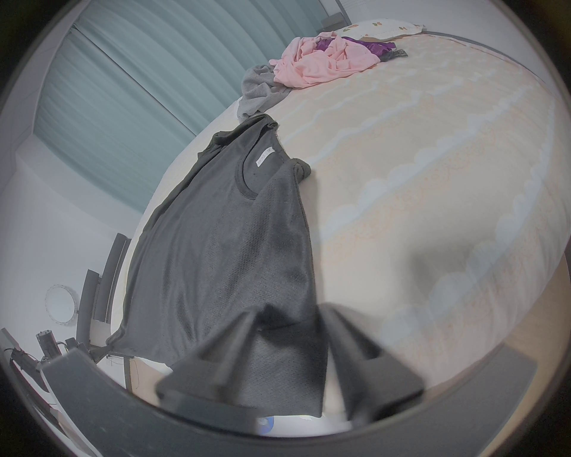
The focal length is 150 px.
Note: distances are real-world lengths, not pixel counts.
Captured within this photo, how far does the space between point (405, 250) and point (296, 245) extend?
8.2 centimetres

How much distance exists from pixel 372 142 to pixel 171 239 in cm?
33.8

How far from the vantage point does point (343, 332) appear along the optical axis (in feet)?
0.263

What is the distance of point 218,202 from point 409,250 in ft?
0.706

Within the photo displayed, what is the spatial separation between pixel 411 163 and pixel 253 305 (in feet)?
0.558

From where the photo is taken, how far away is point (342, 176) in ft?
0.391

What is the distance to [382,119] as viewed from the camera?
0.407 feet

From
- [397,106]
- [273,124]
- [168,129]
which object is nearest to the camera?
[397,106]

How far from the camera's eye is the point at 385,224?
86 mm

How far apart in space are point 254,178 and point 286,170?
0.053 metres

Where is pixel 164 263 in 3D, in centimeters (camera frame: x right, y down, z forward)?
(-21.1, 6.1, 22.4)

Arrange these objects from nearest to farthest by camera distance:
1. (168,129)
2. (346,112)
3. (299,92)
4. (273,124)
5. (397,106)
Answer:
(397,106) < (346,112) < (273,124) < (299,92) < (168,129)

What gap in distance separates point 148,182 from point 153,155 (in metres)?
0.440

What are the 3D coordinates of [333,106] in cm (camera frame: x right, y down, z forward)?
(6.9, -17.5, 18.0)

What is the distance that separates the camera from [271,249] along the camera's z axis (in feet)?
0.450

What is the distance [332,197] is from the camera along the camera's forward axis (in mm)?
115

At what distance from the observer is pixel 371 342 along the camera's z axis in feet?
0.236

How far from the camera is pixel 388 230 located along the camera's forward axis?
8.3 cm

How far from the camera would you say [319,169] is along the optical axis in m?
0.137

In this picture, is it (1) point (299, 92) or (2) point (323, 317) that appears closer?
(2) point (323, 317)

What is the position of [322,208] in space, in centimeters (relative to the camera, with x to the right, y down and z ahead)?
(2.9, -1.6, 11.6)

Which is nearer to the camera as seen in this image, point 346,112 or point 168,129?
point 346,112

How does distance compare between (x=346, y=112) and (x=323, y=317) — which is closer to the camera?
(x=323, y=317)
